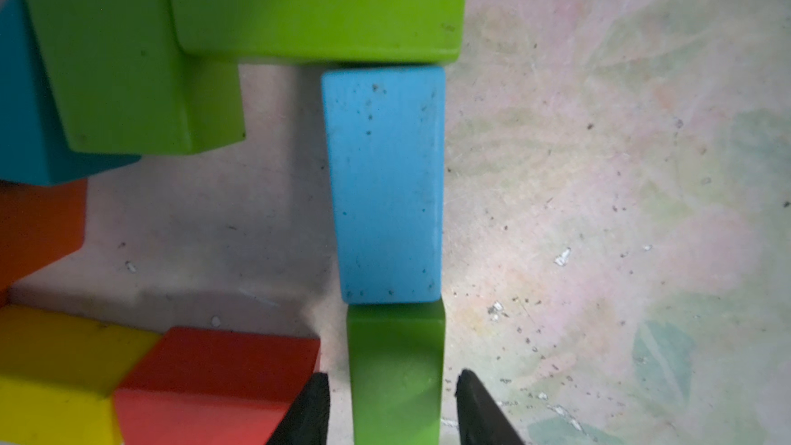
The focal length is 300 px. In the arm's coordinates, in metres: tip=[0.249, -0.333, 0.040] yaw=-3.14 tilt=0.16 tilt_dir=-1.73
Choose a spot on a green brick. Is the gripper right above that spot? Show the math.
Green brick: pixel (395, 377)
Going straight down, the gripper lands at: (394, 369)
Offset right in the image ~ 0.000 m
Offset up in the image ~ 0.002 m
Image right, in the arm's axes = (cos(yaw), sin(yaw)) = (cos(-3.14), sin(-3.14)) = (-1.000, -0.002)
Image up, in the arm's axes = (-sin(yaw), cos(yaw)) = (0.002, -1.000)
Move = offset right * image right + offset up * image up = 0.000 * (-1.000, -0.002) + 0.002 * (0.002, -1.000) = (0.000, -0.002) m
Target = tip + move = (0.249, -0.333) + (0.000, -0.002) = (0.249, -0.335) m
Length of the move = sqrt(0.000**2 + (-0.002)**2) = 0.002 m
Lined up (within 0.02 m)? 0.002 < 0.02, so yes
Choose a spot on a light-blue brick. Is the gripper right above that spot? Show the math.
Light-blue brick: pixel (386, 185)
Going straight down, the gripper lands at: (394, 369)
Offset right in the image ~ -0.002 m
Offset up in the image ~ 0.057 m
Image right, in the arm's axes = (cos(yaw), sin(yaw)) = (cos(-3.14), sin(-3.14)) = (-1.000, -0.002)
Image up, in the arm's axes = (-sin(yaw), cos(yaw)) = (0.002, -1.000)
Move = offset right * image right + offset up * image up = -0.002 * (-1.000, -0.002) + 0.057 * (0.002, -1.000) = (0.002, -0.057) m
Target = tip + move = (0.249, -0.333) + (0.002, -0.057) = (0.251, -0.390) m
Length of the move = sqrt(0.002**2 + (-0.057)**2) = 0.057 m
Lined up (within 0.02 m)? 0.057 >= 0.02, so no
